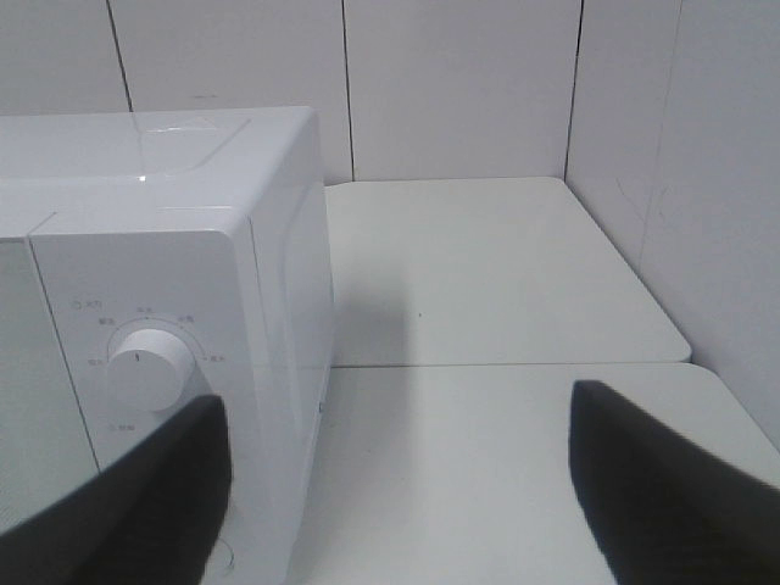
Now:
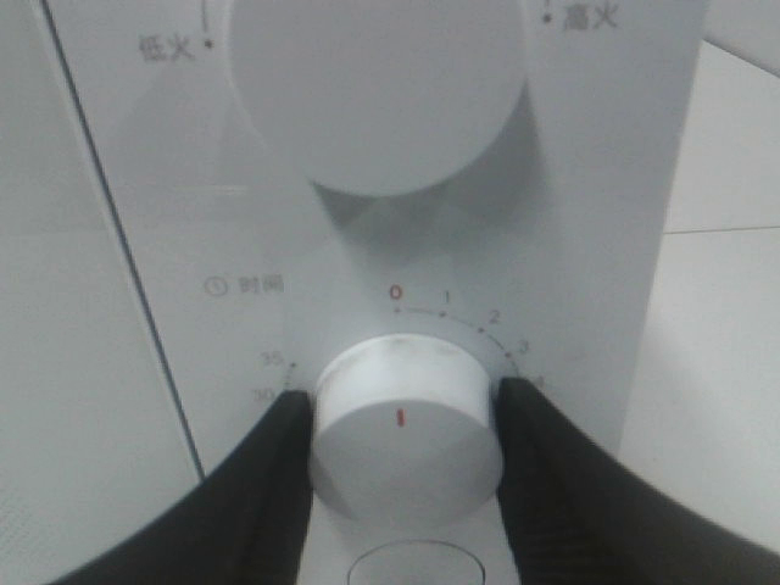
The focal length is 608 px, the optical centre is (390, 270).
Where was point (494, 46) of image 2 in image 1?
[171, 364]
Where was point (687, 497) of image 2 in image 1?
[383, 513]
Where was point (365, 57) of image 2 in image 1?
[137, 367]
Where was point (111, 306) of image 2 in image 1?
[73, 422]
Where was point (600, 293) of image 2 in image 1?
[244, 420]
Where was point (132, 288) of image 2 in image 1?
[80, 417]
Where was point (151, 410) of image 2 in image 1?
[87, 459]
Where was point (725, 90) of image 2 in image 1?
[557, 231]
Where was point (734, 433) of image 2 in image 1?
[429, 479]
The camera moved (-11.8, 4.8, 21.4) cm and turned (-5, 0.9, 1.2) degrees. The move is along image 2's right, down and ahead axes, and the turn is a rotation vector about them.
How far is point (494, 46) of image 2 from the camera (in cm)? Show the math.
Match in image 1: (171, 364)
Lens distortion: small
Corrected for the turn = (171, 364) rotated by (5, -0.9, -1.2) degrees = (164, 315)
Shift in x = 164 - 494 = -330 px
Pixels from centre = 164 - 390 = -226 px
Depth = (focal length * move right - pixels from centre * move ahead) / shift = (608 * (-11.8) - (-226) * 21.4) / (-330) = (-7174.4 - (-4836.4)) / (-330) = -2338 / (-330) = 7.1 cm
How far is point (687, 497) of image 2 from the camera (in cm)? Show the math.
Match in image 1: (383, 513)
Lens distortion: small
Corrected for the turn = (383, 513) rotated by (5, -0.9, -1.2) degrees = (378, 454)
Shift in x = 378 - 687 = -309 px
Pixels from centre = 378 - 390 = -12 px
Depth = (focal length * move right - pixels from centre * move ahead) / shift = (608 * (-11.8) - (-12) * 21.4) / (-309) = (-7174.4 - (-256.8)) / (-309) = -6917.6 / (-309) = 22.4 cm
